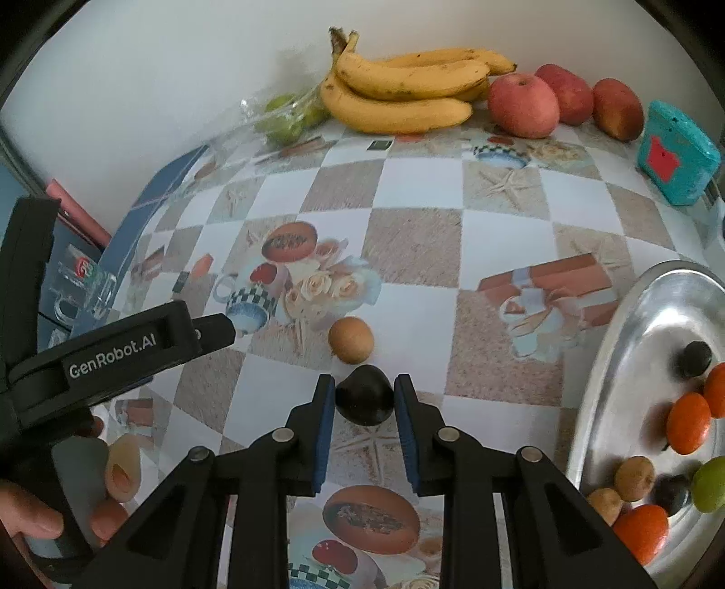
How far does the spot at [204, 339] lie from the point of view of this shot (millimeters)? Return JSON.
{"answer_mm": 122}
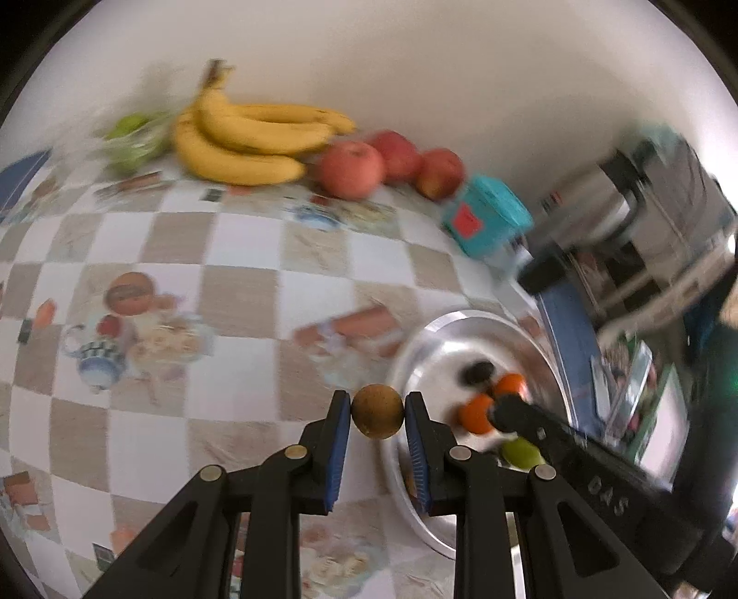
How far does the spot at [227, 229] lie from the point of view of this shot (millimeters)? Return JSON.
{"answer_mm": 223}
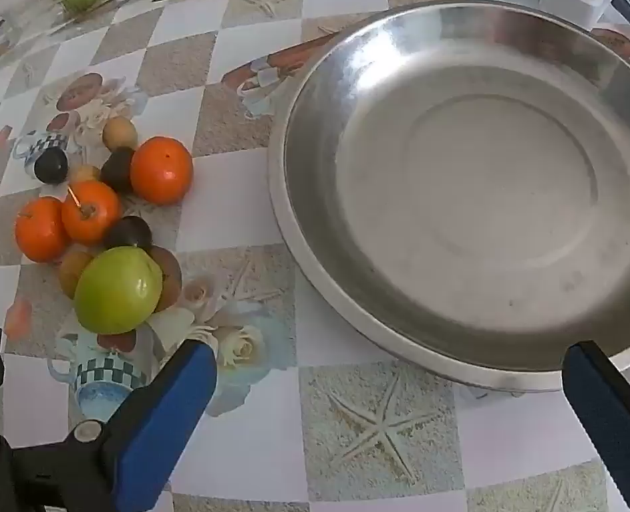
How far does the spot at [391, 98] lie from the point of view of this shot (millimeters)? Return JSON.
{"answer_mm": 226}
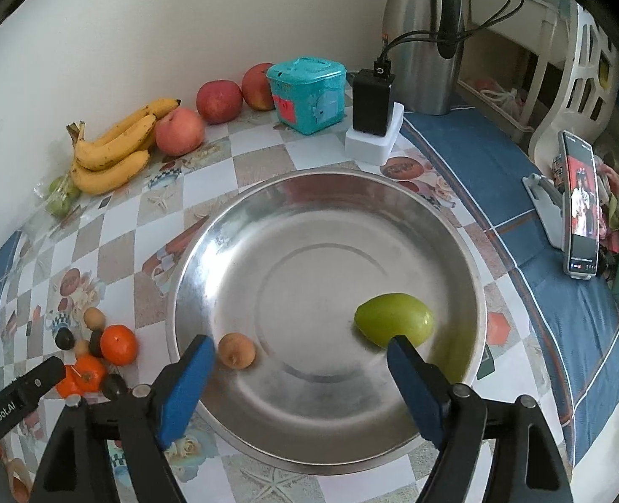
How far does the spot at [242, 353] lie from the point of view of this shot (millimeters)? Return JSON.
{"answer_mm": 164}
